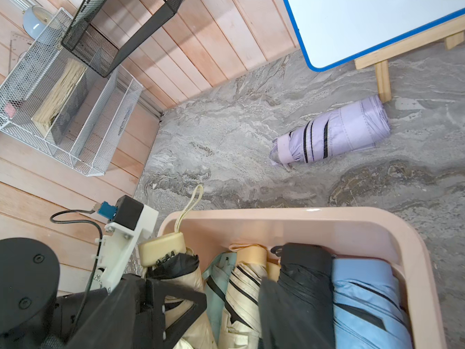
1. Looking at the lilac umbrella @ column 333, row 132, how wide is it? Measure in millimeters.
Around 66 mm.
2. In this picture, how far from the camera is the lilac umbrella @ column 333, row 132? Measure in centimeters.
Around 35.1 cm.
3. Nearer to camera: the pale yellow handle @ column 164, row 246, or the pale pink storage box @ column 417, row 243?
The pale pink storage box.
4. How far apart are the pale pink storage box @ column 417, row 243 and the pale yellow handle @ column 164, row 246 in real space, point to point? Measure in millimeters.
Around 206 mm.
